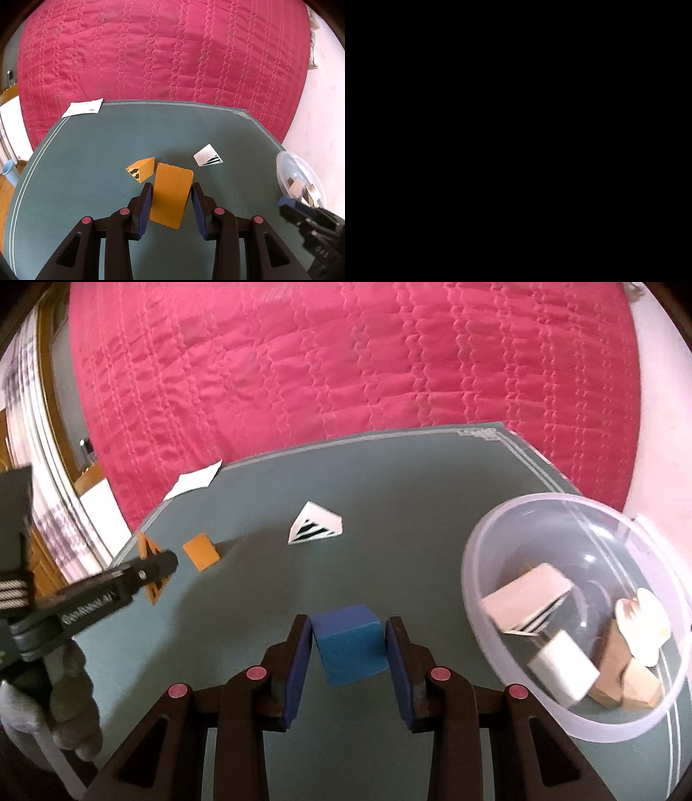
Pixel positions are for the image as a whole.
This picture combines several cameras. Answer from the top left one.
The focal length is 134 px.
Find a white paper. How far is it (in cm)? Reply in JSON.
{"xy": [83, 107], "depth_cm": 37.2}
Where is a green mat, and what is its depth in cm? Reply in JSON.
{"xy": [86, 172], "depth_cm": 20.0}
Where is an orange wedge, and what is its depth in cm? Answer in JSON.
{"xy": [142, 170], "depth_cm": 18.9}
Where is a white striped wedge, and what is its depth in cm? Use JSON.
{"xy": [208, 158], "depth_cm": 24.5}
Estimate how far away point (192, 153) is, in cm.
27.6
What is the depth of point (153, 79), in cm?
43.6
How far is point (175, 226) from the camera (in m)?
0.109
